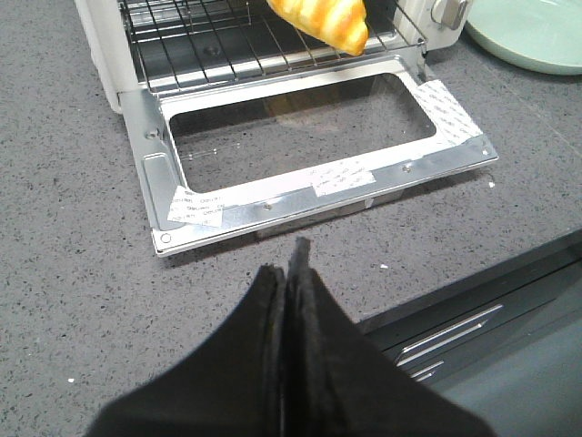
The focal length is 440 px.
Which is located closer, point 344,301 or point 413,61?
point 344,301

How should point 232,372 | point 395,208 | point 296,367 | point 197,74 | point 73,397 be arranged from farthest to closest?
point 197,74 → point 395,208 → point 73,397 → point 296,367 → point 232,372

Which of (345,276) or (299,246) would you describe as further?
(345,276)

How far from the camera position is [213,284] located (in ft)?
1.074

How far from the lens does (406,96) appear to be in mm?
424

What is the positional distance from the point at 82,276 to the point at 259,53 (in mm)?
252

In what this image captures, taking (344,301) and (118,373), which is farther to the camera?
(344,301)

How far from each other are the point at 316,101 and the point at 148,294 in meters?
0.250

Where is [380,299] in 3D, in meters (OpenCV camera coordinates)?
(0.065, 0.074, 0.327)

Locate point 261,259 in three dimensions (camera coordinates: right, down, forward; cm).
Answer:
(-2.3, 4.7, 34.3)

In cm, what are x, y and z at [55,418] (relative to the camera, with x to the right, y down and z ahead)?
(-14.1, 13.2, 26.9)

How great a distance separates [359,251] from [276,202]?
0.078 metres

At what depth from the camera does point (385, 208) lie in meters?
0.377

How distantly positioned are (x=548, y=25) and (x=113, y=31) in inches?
20.16

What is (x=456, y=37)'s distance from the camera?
471 mm

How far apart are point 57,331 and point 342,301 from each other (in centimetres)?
19.5

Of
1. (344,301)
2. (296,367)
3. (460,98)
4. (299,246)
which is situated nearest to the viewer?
(296,367)

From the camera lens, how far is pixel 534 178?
0.407 metres

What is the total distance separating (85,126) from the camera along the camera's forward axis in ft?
1.370

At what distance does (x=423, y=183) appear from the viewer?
397 mm

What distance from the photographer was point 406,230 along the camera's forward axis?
14.36 inches

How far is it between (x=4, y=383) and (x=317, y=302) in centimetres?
27.5

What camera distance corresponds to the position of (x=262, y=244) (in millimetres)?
351
